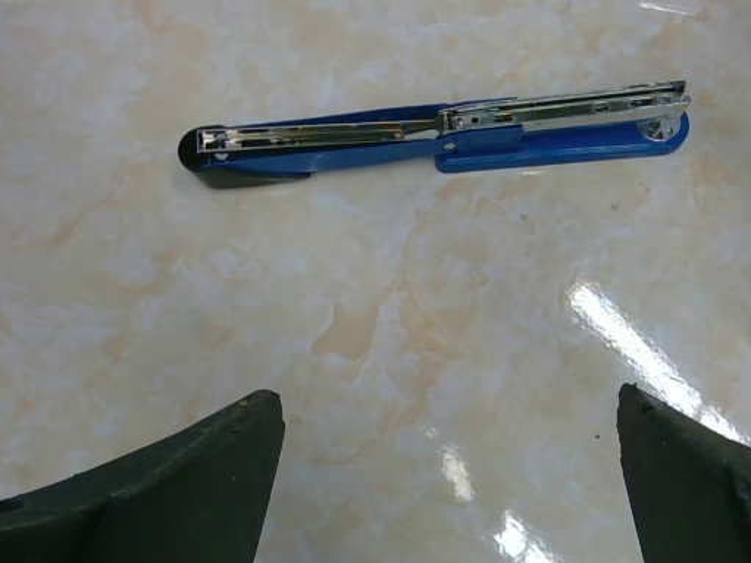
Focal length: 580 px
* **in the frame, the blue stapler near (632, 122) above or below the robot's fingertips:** above
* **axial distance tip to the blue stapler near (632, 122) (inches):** 8.9
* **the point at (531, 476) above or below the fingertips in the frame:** below
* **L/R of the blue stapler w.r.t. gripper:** right
